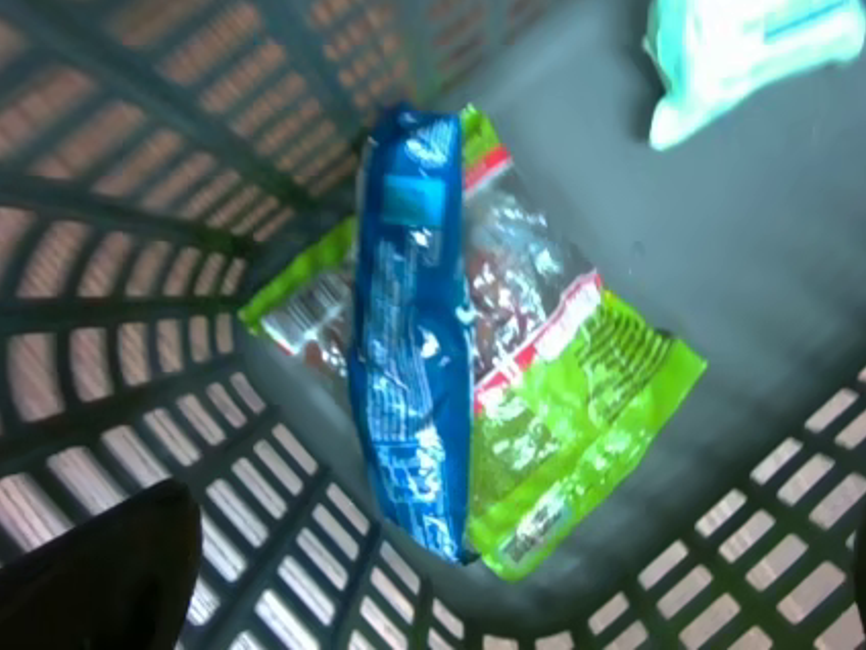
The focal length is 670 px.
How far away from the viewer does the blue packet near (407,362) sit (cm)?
roughly 25.7 cm
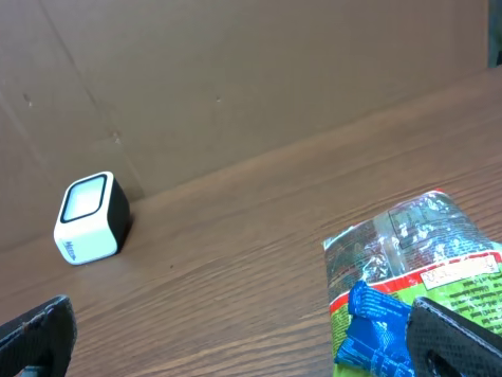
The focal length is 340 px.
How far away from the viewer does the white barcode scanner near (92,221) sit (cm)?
roughly 48.6 cm
